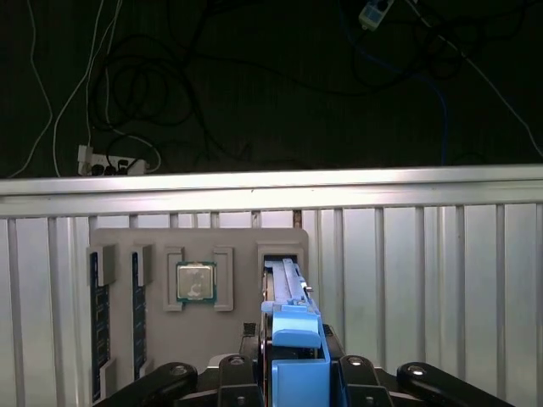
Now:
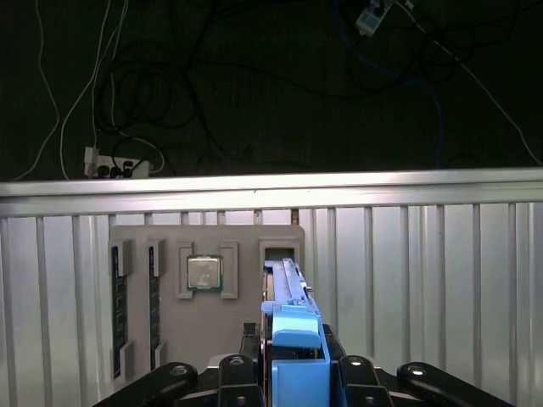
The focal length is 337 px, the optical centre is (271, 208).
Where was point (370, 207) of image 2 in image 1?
[381, 208]
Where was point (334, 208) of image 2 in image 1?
[341, 209]
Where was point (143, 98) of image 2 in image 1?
[139, 95]
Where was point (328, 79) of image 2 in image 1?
[330, 75]
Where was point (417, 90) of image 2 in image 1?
[422, 86]
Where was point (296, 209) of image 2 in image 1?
[299, 211]
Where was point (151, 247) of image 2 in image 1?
[135, 253]
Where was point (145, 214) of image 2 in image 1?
[130, 215]
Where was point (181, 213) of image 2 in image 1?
[171, 214]
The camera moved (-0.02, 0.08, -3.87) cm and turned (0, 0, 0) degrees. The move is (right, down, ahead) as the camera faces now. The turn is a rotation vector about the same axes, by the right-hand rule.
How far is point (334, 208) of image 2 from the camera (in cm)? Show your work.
Same point in image 1: (341, 209)
Lens distortion: small
With the camera's turn undone = (341, 209) rotated by (0, 0, 0) degrees = (341, 209)
Parallax in x = 341 - 334 = 7 px, too small to triangulate
Estimated depth ~ 36.6 cm
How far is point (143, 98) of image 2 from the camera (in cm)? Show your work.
Same point in image 1: (139, 95)
Lens distortion: small
With the camera's turn undone = (139, 95) rotated by (0, 0, 0) degrees = (139, 95)
Parallax in x = 139 - 143 = -4 px, too small to triangulate
Estimated depth ~ 119.1 cm
